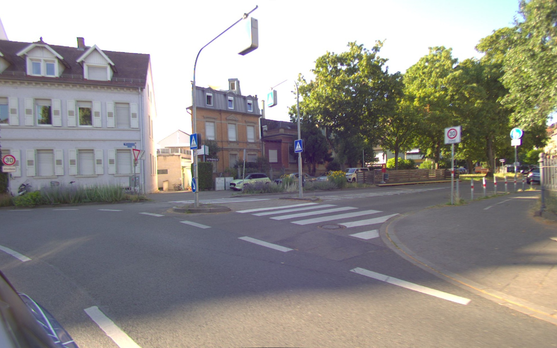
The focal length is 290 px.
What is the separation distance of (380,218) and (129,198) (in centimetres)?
1387

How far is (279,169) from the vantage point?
105 feet

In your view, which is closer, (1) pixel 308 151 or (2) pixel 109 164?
(2) pixel 109 164

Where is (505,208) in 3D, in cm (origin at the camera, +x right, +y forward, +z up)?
(743, 930, -112)

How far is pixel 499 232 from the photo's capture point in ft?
20.8

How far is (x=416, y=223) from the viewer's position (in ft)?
27.0

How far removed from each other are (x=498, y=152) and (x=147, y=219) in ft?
193

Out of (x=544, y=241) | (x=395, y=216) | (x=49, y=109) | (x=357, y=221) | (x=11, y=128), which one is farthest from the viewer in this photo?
(x=49, y=109)

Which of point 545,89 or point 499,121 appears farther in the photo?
point 499,121

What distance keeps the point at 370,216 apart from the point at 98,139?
21.3 meters

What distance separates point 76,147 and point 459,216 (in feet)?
80.0

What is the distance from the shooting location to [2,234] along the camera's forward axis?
7.56 meters

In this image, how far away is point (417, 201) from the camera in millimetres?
13354

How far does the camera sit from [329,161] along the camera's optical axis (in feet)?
121

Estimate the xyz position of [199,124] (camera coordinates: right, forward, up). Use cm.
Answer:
(-747, 2879, 473)

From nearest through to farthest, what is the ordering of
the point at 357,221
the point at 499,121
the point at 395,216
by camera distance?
the point at 357,221
the point at 395,216
the point at 499,121

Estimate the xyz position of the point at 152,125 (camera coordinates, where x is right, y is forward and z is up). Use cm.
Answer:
(-1287, 3051, 484)

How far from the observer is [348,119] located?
24982mm

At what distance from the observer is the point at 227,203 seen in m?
13.9

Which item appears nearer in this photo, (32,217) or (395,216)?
(395,216)

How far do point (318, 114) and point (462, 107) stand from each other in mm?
16598

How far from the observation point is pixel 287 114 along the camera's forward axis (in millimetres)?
26146

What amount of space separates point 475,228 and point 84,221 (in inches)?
440
